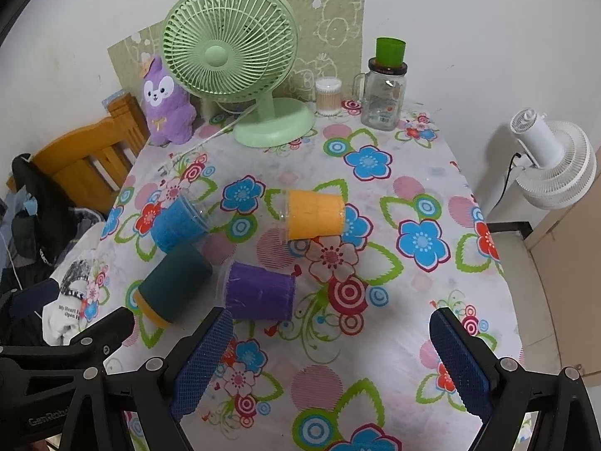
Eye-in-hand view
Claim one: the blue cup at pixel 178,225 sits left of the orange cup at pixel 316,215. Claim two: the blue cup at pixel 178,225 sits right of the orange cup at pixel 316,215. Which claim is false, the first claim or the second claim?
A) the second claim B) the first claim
A
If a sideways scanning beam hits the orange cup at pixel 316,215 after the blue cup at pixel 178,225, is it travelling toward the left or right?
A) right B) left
A
